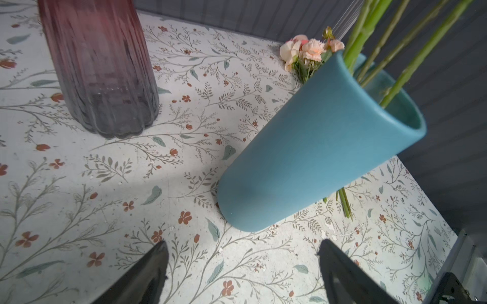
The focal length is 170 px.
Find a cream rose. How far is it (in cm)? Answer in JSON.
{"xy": [312, 50], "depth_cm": 46.7}
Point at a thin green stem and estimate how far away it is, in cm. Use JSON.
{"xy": [394, 92], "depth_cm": 11.3}
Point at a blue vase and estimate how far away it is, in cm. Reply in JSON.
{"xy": [330, 135], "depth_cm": 10.0}
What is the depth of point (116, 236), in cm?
18.9
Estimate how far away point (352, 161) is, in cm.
10.4
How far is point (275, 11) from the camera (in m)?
0.532
